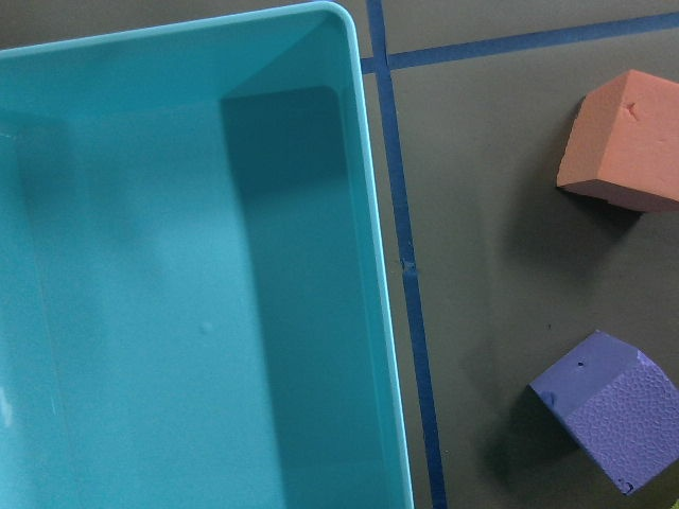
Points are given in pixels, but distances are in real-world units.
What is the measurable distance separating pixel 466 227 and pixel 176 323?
20.7cm

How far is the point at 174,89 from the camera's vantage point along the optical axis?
0.30 metres

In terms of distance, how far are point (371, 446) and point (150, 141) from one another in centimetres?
25.6

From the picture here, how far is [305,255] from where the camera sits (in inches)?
13.07

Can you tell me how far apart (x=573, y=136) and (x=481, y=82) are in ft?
0.23

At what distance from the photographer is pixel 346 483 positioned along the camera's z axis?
345 mm

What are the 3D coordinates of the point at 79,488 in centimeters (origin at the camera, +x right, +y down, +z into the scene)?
(-18.6, 16.5, 35.0)

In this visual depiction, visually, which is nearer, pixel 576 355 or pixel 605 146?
pixel 605 146

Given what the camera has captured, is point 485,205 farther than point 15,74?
Yes

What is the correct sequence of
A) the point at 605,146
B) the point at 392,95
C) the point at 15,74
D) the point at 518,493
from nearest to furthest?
the point at 15,74
the point at 605,146
the point at 392,95
the point at 518,493

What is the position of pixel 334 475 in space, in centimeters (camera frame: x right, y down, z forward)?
(-0.4, 15.3, 34.5)

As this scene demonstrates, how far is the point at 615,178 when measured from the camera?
0.27m

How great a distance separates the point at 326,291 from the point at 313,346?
0.04 meters

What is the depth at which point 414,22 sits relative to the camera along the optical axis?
319 mm

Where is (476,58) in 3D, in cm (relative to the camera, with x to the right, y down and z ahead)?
(8.9, -12.9, 31.9)

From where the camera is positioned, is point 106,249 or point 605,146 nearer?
point 605,146

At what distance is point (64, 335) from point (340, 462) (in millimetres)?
211

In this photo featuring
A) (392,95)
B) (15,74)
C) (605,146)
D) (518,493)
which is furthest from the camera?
(518,493)

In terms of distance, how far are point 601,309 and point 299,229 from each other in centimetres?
20.9

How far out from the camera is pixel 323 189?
32.8 centimetres

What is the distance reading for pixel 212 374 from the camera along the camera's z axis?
34.1cm

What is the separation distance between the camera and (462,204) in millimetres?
328

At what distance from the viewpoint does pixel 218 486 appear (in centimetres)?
34.8
